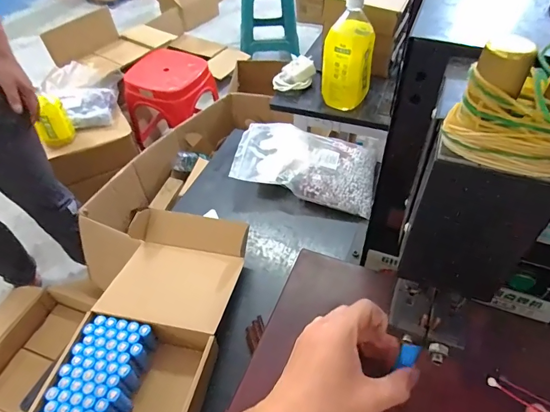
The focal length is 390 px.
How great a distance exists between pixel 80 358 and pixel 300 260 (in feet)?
0.905

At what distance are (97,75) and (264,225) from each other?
1.275 metres

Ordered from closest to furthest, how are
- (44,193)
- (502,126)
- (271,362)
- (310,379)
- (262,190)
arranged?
(502,126)
(310,379)
(271,362)
(262,190)
(44,193)

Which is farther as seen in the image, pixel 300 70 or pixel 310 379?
pixel 300 70

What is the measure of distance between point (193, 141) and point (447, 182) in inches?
44.06

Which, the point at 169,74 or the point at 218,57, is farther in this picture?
the point at 218,57

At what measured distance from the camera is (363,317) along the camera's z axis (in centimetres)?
32.2

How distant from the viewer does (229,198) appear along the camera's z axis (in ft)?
2.240

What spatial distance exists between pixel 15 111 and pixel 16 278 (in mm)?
612

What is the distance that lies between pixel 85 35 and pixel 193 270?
1614mm

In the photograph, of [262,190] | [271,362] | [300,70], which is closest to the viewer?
[271,362]

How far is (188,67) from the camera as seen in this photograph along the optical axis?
61.98 inches

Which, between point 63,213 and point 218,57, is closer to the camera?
point 63,213

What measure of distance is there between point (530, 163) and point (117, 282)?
0.499 m

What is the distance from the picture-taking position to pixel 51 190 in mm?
1116

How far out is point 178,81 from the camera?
4.810ft

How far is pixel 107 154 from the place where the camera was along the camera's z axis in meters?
1.402

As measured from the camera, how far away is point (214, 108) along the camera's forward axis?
4.522 feet

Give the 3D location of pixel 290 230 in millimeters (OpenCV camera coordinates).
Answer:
(25, 41, 642)

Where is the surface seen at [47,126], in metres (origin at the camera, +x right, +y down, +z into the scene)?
(-0.718, -0.252, 1.255)

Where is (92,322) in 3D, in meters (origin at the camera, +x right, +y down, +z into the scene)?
(-0.224, 0.143, 0.486)

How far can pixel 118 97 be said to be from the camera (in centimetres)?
154.6

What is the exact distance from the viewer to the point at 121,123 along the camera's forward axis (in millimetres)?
1425
